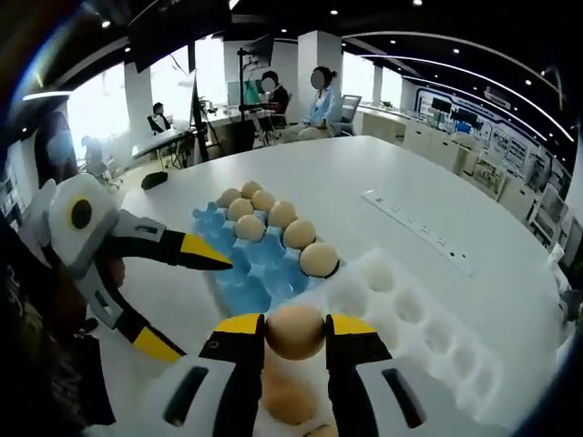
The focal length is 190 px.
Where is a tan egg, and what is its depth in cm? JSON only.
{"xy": [250, 228], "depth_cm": 24.6}
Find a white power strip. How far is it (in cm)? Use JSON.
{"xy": [456, 257], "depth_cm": 26.0}
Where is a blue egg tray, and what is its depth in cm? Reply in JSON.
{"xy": [266, 277], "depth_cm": 20.8}
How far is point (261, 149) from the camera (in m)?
0.682
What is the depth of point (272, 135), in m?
2.261
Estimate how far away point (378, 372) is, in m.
0.046
